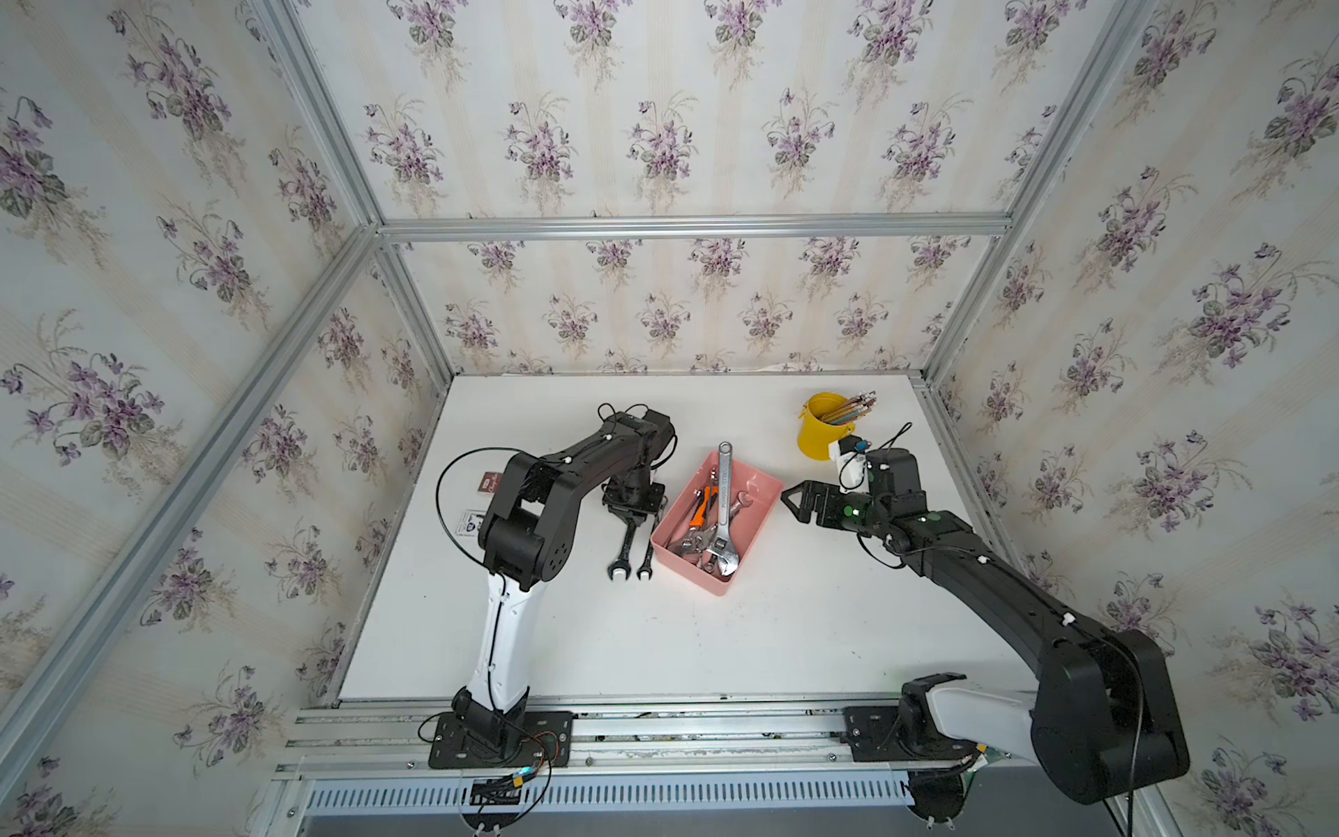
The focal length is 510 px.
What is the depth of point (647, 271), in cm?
106.8
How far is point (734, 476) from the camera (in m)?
0.979
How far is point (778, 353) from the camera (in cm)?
123.3
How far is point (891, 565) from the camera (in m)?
0.707
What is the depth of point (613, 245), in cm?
102.3
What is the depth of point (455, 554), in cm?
51.5
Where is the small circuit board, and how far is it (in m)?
(502, 790), 0.722 m
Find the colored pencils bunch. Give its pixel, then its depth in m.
(853, 409), 0.963 m
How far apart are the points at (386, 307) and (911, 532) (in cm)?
103.7
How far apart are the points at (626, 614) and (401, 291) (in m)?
0.780
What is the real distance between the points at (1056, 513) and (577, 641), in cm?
88.9
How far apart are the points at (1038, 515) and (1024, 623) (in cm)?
58.2
